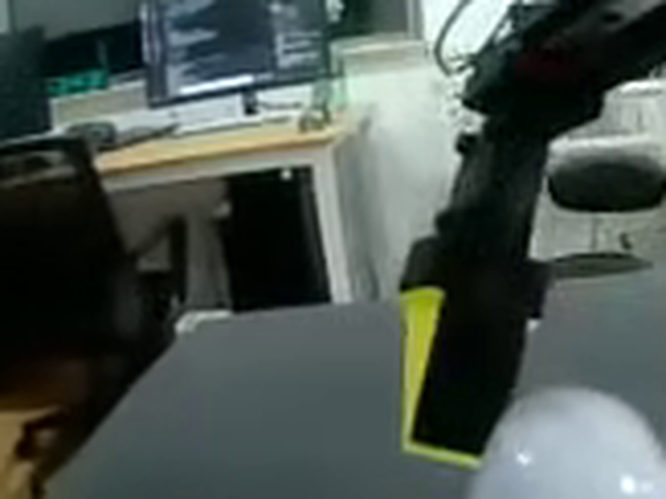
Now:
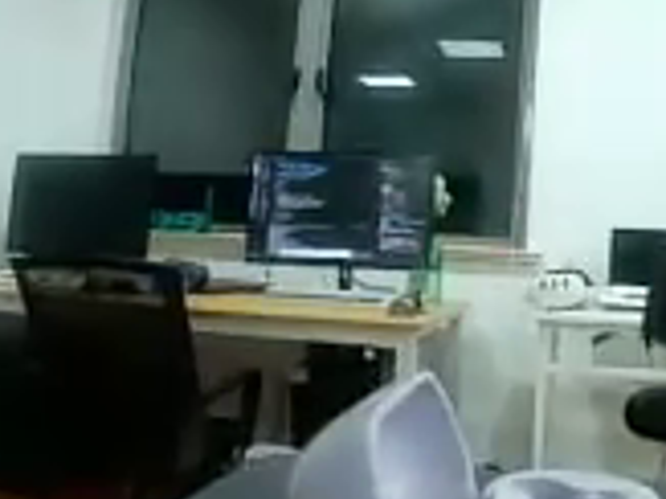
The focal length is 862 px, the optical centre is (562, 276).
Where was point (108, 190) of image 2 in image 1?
[1, 72]
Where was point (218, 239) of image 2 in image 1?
[119, 92]
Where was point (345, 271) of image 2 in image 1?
[249, 97]
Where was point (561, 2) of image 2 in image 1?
out of view
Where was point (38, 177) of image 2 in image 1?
out of view
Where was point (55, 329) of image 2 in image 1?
out of view
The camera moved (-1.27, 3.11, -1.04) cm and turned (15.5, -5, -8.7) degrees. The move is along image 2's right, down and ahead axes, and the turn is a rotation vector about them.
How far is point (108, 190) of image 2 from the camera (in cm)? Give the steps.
Match in image 1: (1, 72)
Lens distortion: too large to triangulate
Depth ≈ 242.0 cm
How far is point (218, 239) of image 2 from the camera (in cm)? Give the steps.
Match in image 1: (119, 92)
Lens distortion: too large to triangulate
Depth ≈ 285.1 cm
